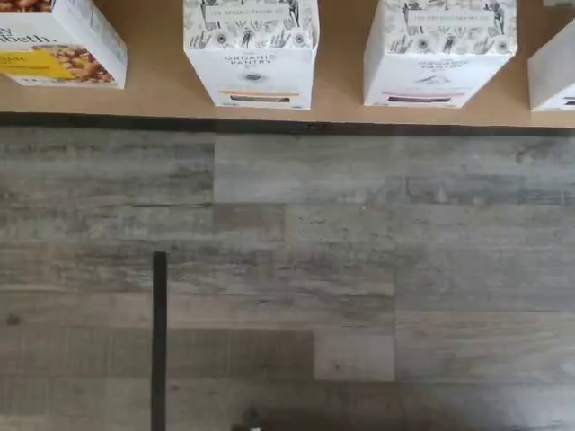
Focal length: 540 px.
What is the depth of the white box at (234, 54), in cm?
51.1
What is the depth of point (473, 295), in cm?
72.7
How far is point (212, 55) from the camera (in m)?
0.511
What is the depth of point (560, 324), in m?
0.722
